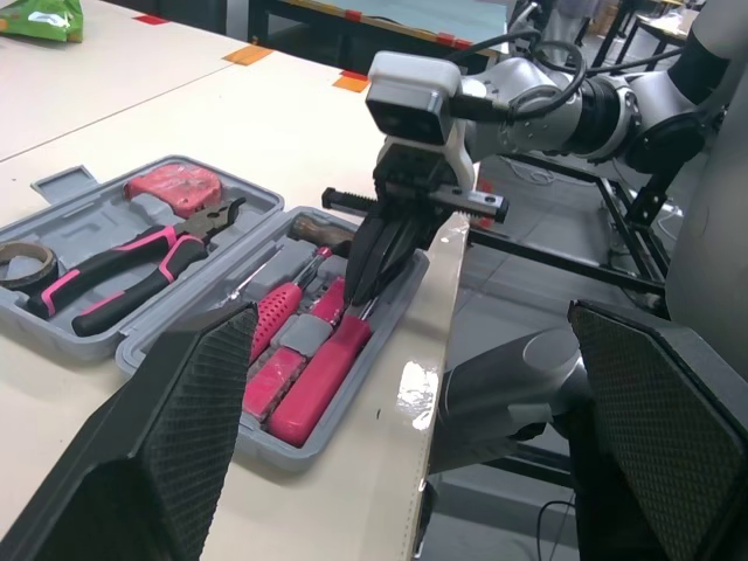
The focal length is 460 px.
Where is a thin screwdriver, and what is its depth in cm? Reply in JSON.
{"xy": [295, 420], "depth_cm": 22.6}
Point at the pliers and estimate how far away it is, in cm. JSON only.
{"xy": [182, 242], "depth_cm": 31.1}
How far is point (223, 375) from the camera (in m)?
0.082
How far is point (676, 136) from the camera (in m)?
0.346
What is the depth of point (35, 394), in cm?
22.2
